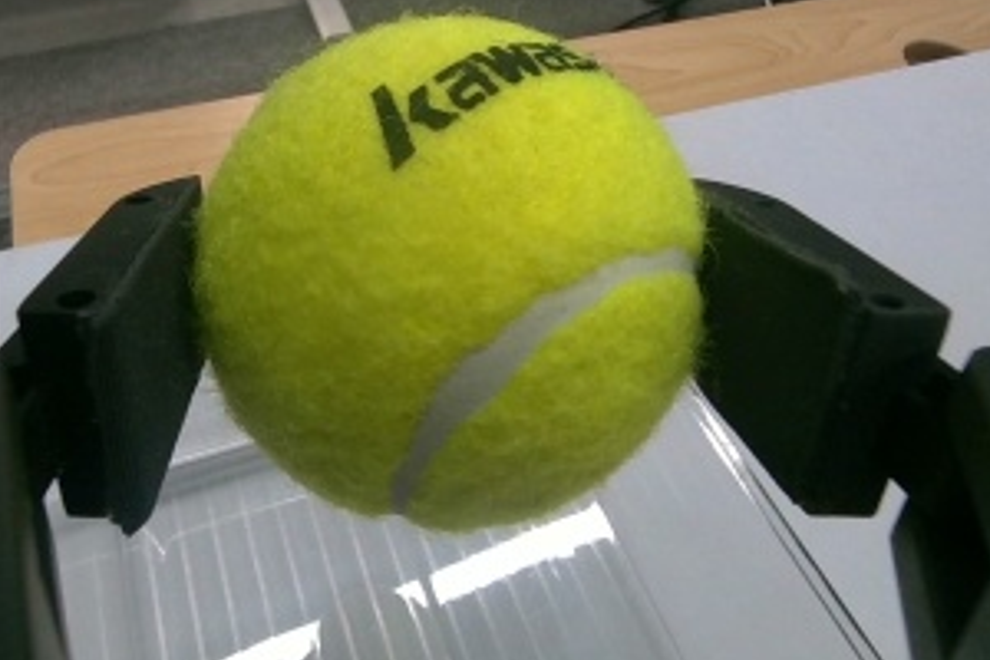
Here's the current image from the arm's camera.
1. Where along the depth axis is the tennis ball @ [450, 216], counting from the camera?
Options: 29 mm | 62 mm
62 mm
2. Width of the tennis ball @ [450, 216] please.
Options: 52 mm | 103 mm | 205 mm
52 mm
